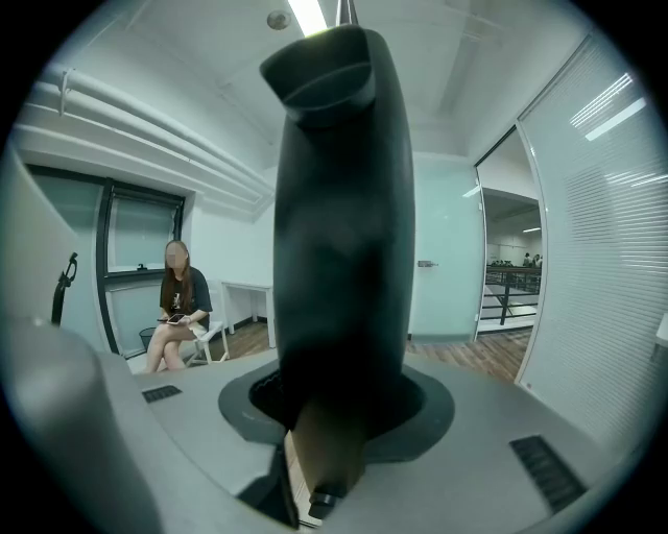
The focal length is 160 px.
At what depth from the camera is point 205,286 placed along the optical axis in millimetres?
1080

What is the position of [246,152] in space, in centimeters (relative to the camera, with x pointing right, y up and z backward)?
(-134.3, 174.3, -188.5)

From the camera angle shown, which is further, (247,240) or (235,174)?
(247,240)

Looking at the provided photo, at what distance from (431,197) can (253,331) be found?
3071 mm

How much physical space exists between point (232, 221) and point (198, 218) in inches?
21.05

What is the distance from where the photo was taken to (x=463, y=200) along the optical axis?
1583mm

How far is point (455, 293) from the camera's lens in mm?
1683

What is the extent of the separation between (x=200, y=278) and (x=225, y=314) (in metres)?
1.06

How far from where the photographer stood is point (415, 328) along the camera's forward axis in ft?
6.03

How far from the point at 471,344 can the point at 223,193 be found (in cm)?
383.9

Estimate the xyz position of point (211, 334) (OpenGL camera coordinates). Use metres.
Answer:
(-1.062, -0.568, -1.083)

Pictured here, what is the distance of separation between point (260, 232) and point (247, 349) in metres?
1.71

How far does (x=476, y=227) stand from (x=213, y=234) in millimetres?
3294

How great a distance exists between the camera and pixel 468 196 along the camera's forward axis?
1.56 m

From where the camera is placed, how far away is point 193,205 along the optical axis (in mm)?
1340

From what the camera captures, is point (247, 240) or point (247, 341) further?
point (247, 240)

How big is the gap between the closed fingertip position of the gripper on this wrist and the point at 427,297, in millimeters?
2055

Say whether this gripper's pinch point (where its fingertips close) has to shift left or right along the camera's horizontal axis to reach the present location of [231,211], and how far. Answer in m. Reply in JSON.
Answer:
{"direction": "left", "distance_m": 1.466}

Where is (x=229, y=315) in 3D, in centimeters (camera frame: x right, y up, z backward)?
(-149.7, -67.0, -192.1)

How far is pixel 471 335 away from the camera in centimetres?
163.9

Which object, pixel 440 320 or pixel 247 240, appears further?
pixel 247 240

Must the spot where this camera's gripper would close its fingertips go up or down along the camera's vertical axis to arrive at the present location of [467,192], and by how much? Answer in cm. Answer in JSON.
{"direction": "up", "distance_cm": 102.2}

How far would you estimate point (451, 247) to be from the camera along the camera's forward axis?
166.9cm

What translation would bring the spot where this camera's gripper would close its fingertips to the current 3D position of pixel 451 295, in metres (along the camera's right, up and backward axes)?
(1.450, -0.295, -1.592)

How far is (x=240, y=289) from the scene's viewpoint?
2200mm
